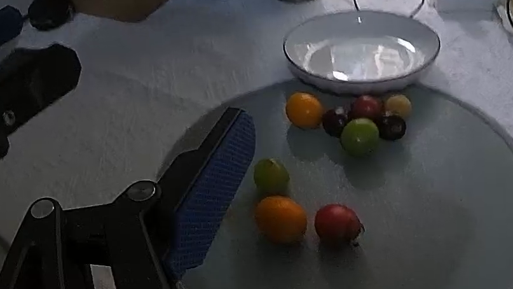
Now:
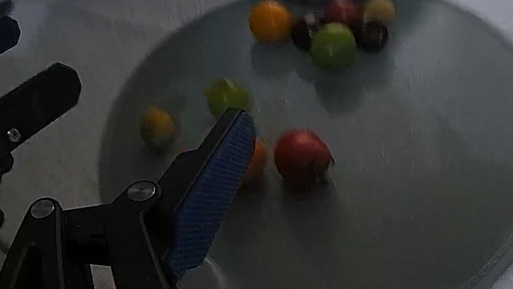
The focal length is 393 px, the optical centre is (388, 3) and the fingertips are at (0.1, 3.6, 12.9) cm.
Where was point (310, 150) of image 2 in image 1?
[344, 220]
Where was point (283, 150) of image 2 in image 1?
[321, 219]
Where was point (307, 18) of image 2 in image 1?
[336, 110]
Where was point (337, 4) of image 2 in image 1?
[363, 100]
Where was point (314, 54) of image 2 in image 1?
[344, 142]
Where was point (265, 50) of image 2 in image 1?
[299, 134]
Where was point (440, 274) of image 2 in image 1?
out of view
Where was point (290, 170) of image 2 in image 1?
[327, 235]
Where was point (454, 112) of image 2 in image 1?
[459, 194]
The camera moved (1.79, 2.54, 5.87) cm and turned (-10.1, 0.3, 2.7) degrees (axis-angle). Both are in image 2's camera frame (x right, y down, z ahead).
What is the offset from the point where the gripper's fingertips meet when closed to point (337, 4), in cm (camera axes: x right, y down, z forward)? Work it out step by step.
Same point in image 1: (363, 100)
Lens distortion: small
Corrected for the turn = (363, 100) rotated by (10.1, -0.3, -2.7) degrees = (365, 30)
Shift in x = 365 − 337 = 28 px
Pixels from centre = 365 − 388 = -23 px
Depth = (focal length × move right − pixels from centre × move ahead) ÷ shift = (393 × 1.79 − (-23) × 5.87) ÷ 28 = (703.47 − (-135.01)) ÷ 28 = 838.48 ÷ 28 = 29.9 cm
Right of the camera = (x − centre x) × depth ÷ focal length = (337 − 388) × 29.9 ÷ 393 = -3.9 cm
Down from the camera = (y − centre y) × depth ÷ focal length = (4 − 3) × 29.9 ÷ 393 = 0.1 cm
From the fingertips = (right, down, depth) − fingertips = (-3.9, 0.1, 29.9) − (0.1, 3.6, 12.9) = (-4.0, -3.5, 17.0) cm
Between the fingers? no
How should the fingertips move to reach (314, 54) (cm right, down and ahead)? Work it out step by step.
Same point in image 1: (344, 142)
Lens distortion: small
Corrected for the turn = (344, 142) rotated by (10.1, -0.3, -2.7) degrees = (349, 70)
Shift in x = 349 − 314 = 35 px
Pixels from centre = 349 − 388 = -39 px
Depth = (focal length × move right − pixels from centre × move ahead) ÷ shift = (393 × 1.79 − (-39) × 5.87) ÷ 35 = (703.47 − (-228.93)) ÷ 35 = 932.4 ÷ 35 = 26.6 cm
Right of the camera = (x − centre x) × depth ÷ focal length = (314 − 388) × 26.6 ÷ 393 = -5.0 cm
Down from the camera = (y − centre y) × depth ÷ focal length = (54 − 3) × 26.6 ÷ 393 = 3.5 cm
From the fingertips = (right, down, depth) − fingertips = (-5.0, 3.5, 26.6) − (0.1, 3.6, 12.9) = (-5.1, -0.1, 13.7) cm
Between the fingers? no
